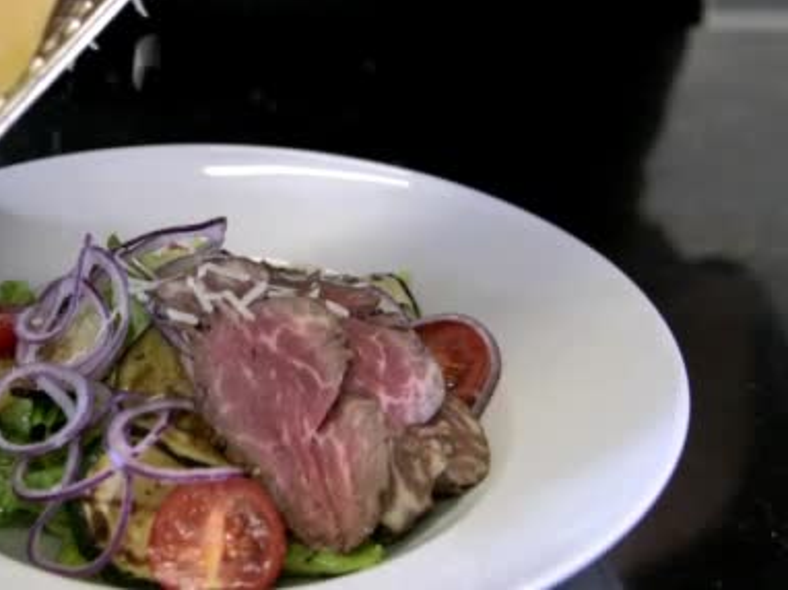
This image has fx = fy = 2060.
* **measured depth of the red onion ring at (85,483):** 0.55 m
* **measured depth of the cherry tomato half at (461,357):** 0.61 m
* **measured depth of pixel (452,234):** 0.66 m
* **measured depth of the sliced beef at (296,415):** 0.56 m
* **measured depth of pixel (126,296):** 0.60 m
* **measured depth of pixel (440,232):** 0.66 m
